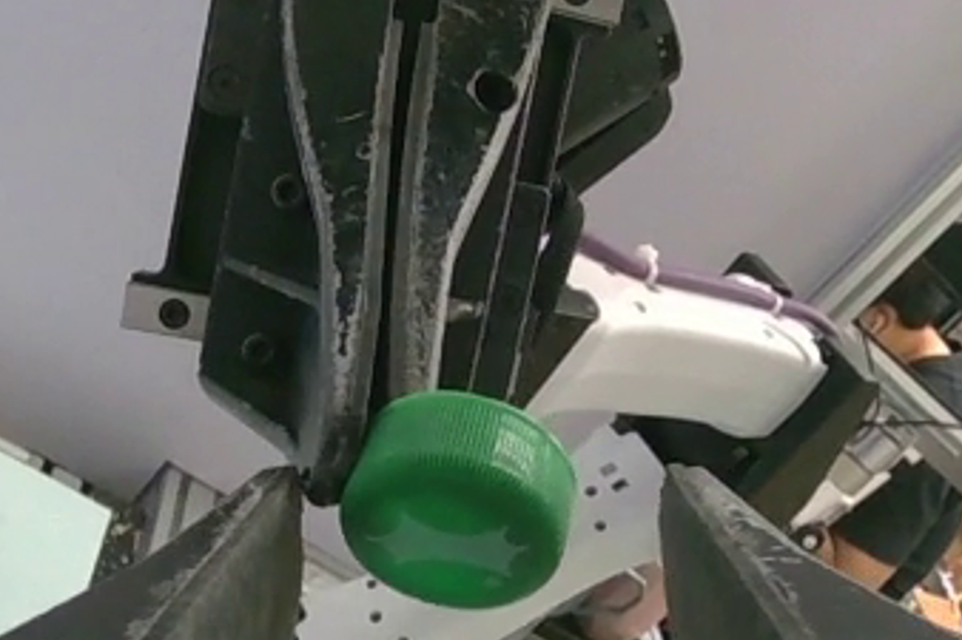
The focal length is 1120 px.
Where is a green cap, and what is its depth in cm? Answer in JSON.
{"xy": [459, 496], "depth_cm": 13.5}
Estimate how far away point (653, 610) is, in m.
1.019
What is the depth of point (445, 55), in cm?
19.3
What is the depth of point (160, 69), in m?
0.699
